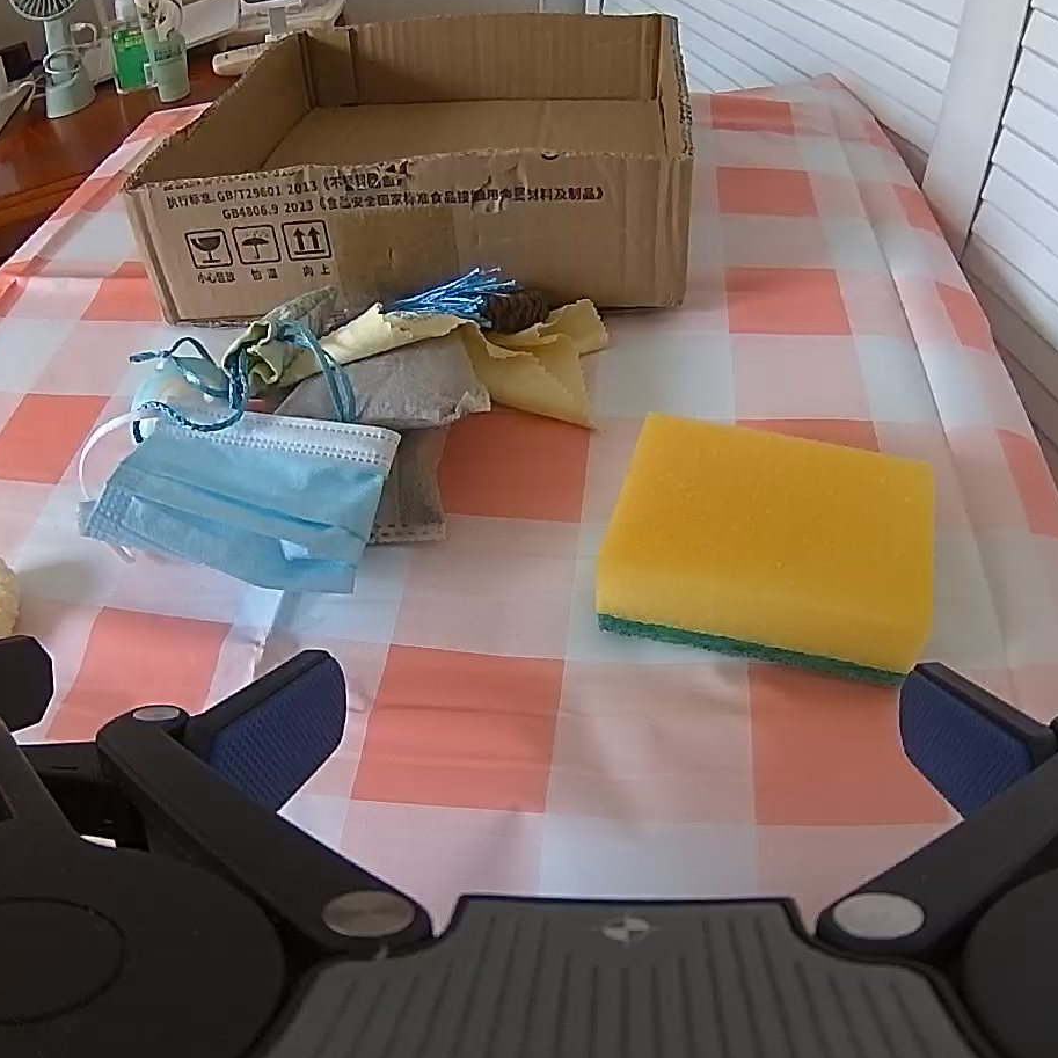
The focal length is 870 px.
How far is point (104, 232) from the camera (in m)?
0.442
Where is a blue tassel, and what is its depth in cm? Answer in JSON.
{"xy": [465, 299], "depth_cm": 33.0}
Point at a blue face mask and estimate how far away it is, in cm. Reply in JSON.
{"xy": [271, 498], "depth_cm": 25.2}
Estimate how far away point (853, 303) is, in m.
0.394
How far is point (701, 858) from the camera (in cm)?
20.9
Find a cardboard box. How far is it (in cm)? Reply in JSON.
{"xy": [342, 174], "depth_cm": 32.4}
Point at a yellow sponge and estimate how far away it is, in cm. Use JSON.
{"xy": [760, 546], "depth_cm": 24.8}
